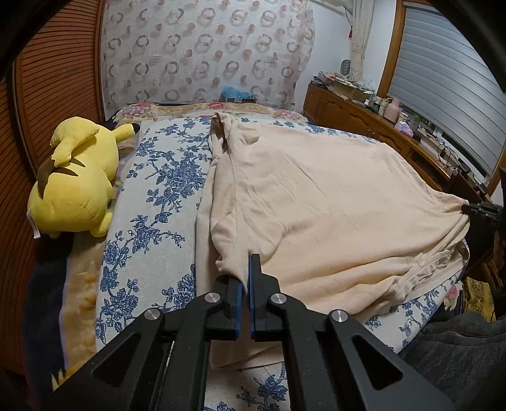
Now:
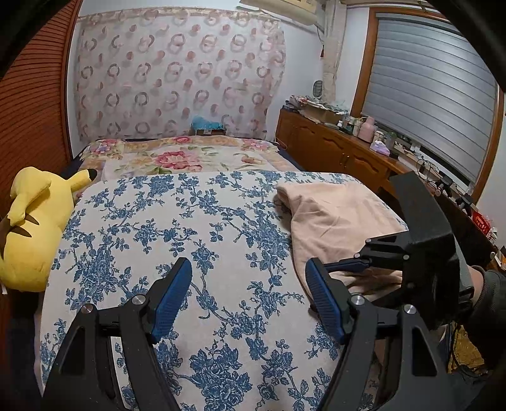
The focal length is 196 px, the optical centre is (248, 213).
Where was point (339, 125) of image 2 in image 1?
[366, 103]
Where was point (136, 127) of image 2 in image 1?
[166, 94]
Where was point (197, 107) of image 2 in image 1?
[227, 77]
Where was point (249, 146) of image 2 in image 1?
[281, 115]
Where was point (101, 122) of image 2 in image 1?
[130, 89]
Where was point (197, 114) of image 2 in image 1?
[227, 84]
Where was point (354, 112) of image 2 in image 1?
[380, 92]
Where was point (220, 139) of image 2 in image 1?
[253, 106]
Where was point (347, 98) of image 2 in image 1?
[374, 78]
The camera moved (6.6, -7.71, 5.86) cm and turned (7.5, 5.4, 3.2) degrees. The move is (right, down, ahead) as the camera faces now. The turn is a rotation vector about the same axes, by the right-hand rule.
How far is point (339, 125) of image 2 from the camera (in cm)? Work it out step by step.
Match in image 1: (366, 103)
Lens distortion: too large to triangulate
Estimated depth: about 157.5 cm
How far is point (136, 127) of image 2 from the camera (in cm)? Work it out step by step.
Match in image 1: (166, 94)
Lens distortion: too large to triangulate
Estimated depth: about 158.9 cm
